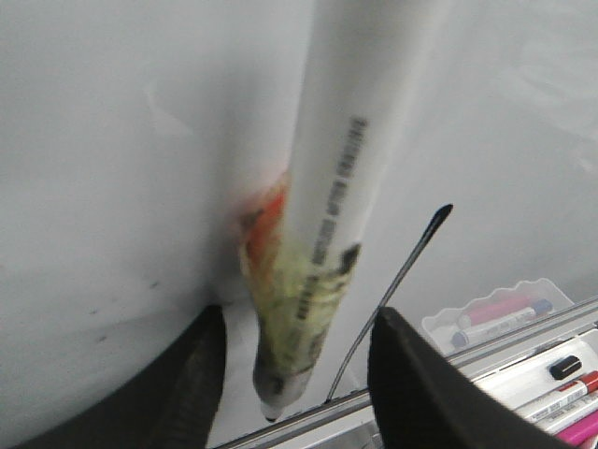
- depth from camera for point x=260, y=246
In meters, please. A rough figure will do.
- 0.10 meters from the camera.
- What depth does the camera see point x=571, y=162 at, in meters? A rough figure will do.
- 0.16 meters, roughly.
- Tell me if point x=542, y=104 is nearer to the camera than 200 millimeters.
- yep
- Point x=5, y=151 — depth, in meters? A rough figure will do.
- About 0.07 meters from the camera.
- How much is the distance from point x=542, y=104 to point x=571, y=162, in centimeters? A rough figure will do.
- Around 5 centimeters.
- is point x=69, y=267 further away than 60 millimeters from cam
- yep
